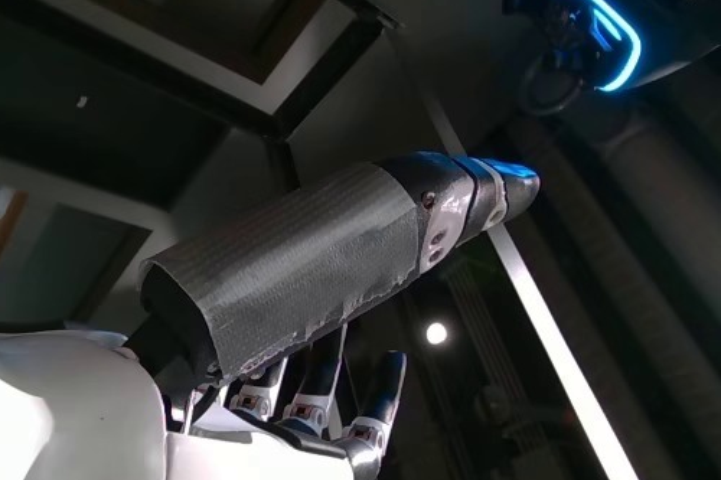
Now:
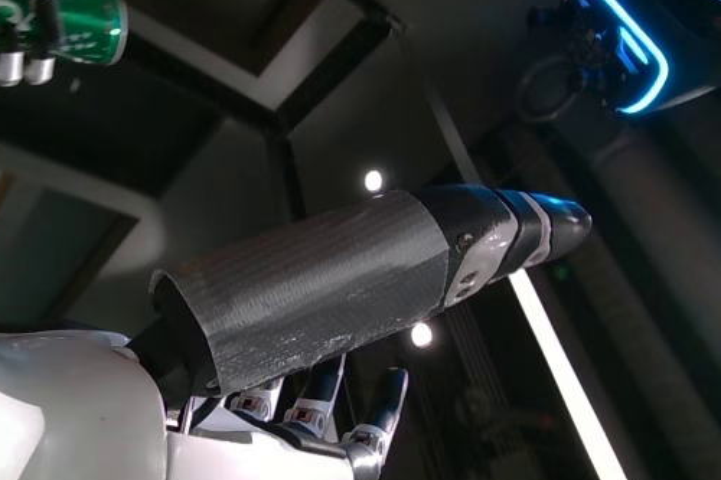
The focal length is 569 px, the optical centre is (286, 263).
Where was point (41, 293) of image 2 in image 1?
[57, 309]
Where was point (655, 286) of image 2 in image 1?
[672, 275]
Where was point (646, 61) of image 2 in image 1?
[619, 37]
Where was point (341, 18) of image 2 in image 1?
[335, 20]
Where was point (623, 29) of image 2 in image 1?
[594, 7]
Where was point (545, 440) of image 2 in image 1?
[568, 436]
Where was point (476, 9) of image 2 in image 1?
[476, 6]
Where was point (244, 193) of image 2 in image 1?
[253, 201]
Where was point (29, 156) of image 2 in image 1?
[40, 174]
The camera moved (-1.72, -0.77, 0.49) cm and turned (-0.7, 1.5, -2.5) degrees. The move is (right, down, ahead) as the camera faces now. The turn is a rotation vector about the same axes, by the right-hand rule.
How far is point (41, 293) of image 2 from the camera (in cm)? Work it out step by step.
In image 1: (57, 309)
Lens distortion: small
Without the rotation = (57, 309) rotated by (0.7, -1.5, 2.5) degrees = (38, 292)
Parallax in x = 38 - 41 = -3 px, too small to triangulate
Depth by eye ≈ 483.2 cm
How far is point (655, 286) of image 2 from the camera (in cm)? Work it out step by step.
In image 1: (672, 275)
Lens distortion: small
Without the rotation = (672, 275) rotated by (0.7, -1.5, 2.5) degrees = (650, 284)
Parallax in x = 650 - 655 = -5 px, too small to triangulate
Depth by eye ≈ 270.7 cm
